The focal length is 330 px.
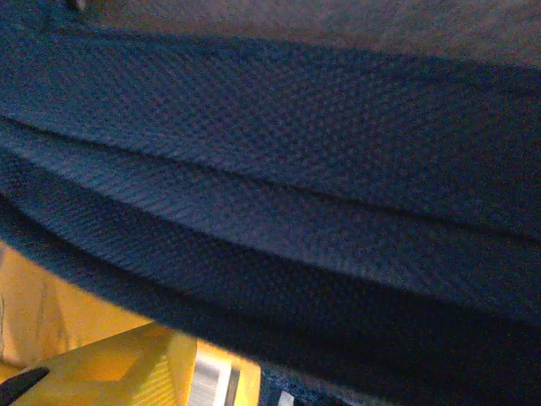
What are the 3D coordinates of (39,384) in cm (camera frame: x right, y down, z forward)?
(-4.2, 3.3, 5.9)

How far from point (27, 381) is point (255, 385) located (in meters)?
0.114

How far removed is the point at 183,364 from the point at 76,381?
0.091ft

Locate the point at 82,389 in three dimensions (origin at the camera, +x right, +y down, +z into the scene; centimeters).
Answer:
(-3.4, 3.3, 5.8)

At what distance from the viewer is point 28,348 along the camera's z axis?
19.8 centimetres

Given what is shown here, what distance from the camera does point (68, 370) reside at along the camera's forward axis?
63mm

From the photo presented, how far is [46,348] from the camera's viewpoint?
19.4cm

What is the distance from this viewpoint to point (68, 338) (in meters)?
0.190

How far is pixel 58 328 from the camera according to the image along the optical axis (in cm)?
19.3

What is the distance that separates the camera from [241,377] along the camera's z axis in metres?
0.155

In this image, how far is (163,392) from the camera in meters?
0.069

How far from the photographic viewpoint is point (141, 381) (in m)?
0.060

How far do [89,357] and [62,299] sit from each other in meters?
0.156

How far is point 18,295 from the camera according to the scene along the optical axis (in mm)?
204

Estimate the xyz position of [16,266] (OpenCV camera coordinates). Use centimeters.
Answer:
(-16.4, 4.1, 20.9)
